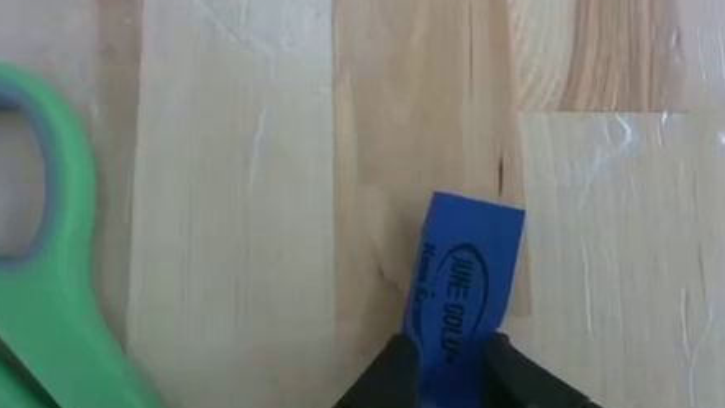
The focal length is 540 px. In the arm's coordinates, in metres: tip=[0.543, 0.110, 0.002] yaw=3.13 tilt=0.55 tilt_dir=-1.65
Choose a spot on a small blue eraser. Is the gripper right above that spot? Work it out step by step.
Small blue eraser: pixel (461, 310)
Where the gripper would land: (463, 358)
Offset right in the picture ≈ -0.002 m
Offset up in the picture ≈ 0.009 m
Picture right, in the arm's axes = (cos(yaw), sin(yaw)) = (cos(3.13), sin(3.13)) = (-1.000, 0.012)
Picture up, in the arm's axes = (-sin(yaw), cos(yaw)) = (-0.012, -1.000)
Move = offset right * picture right + offset up * picture up = -0.002 * (-1.000, 0.012) + 0.009 * (-0.012, -1.000) = (0.002, -0.009) m
Goal = tip + move = (0.543, 0.110) + (0.002, -0.009) = (0.545, 0.101) m
Length of the move = sqrt(0.002^2 + (-0.009)^2) = 0.009 m
Lined up (within 0.02 m)? 0.009 < 0.02, so yes
